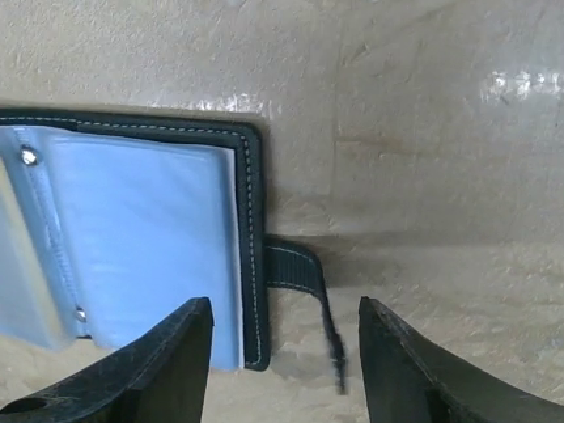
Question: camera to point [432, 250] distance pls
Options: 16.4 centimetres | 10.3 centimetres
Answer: 16.4 centimetres

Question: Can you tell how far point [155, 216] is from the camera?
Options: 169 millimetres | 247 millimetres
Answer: 169 millimetres

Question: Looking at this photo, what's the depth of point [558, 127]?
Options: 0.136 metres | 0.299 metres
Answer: 0.136 metres

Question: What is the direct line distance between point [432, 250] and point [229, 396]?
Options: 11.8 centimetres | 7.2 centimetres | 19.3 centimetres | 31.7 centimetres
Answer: 11.8 centimetres

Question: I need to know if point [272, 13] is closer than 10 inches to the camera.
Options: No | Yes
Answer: Yes

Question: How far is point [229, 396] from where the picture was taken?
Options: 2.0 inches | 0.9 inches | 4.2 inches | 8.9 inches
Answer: 8.9 inches

